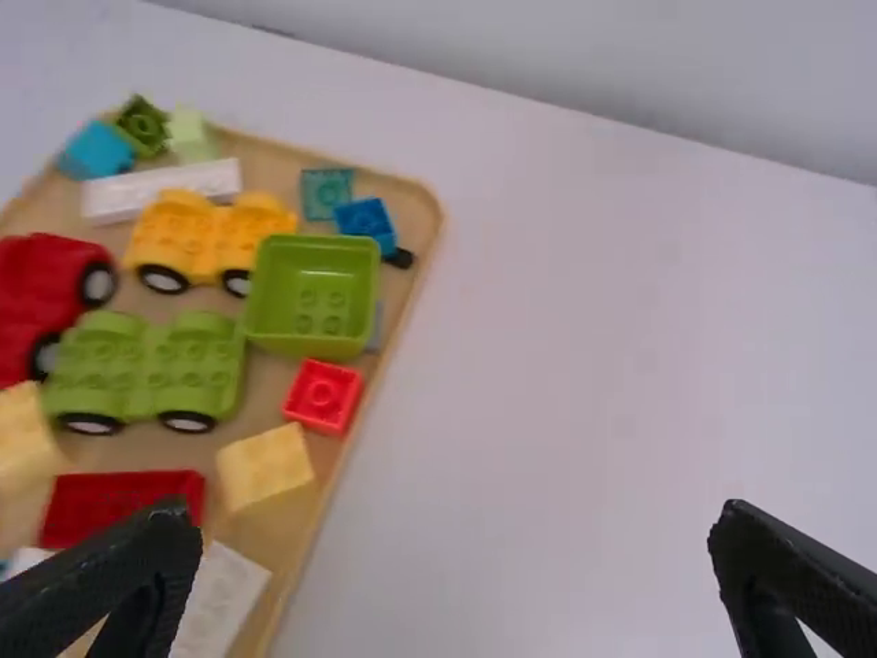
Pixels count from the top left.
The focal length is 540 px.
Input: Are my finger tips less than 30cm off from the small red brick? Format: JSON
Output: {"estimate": true}
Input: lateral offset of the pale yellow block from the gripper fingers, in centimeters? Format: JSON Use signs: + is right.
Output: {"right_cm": -9.0}
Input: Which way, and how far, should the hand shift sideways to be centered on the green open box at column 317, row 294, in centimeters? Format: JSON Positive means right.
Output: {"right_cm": -7.6}
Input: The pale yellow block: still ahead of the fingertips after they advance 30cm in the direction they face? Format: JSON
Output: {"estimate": false}
